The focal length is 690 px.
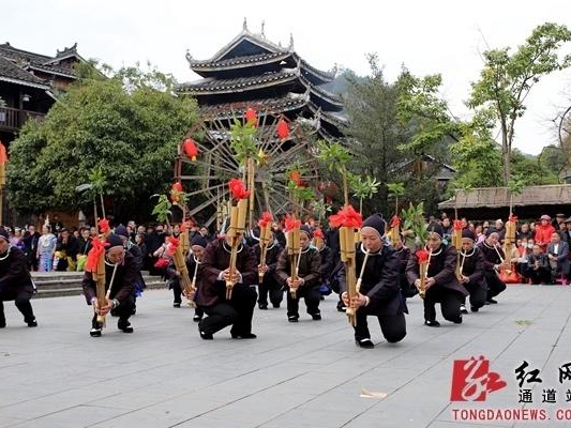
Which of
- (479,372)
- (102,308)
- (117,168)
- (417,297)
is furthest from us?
(117,168)

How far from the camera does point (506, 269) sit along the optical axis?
11636 millimetres

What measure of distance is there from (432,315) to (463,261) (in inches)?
63.3

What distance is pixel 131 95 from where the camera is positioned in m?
23.6

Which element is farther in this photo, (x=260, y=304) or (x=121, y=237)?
(x=260, y=304)

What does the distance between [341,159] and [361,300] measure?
5.97ft

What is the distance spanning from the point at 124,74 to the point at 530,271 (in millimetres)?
17309

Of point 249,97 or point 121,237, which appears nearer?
point 121,237

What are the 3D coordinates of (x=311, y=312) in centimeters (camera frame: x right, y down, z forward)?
(36, 138, 957)

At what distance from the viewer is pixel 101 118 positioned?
21195mm

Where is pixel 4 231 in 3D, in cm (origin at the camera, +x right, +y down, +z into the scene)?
(-348, 22, 852)

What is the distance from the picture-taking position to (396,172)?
2572cm

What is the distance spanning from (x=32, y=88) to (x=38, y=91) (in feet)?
1.90

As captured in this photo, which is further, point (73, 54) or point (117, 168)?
point (73, 54)

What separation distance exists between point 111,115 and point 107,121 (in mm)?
250

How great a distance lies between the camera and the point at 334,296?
13.8 m

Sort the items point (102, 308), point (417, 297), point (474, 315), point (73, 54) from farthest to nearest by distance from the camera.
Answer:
point (73, 54), point (417, 297), point (474, 315), point (102, 308)

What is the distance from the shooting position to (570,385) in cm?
478

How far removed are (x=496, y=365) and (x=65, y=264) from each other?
15.1 m

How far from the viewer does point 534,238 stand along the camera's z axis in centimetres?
1764

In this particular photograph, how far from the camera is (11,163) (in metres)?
22.8

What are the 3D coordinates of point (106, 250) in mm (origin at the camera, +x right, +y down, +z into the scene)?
(-2075, 429, 7982)

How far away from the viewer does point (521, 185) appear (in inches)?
760
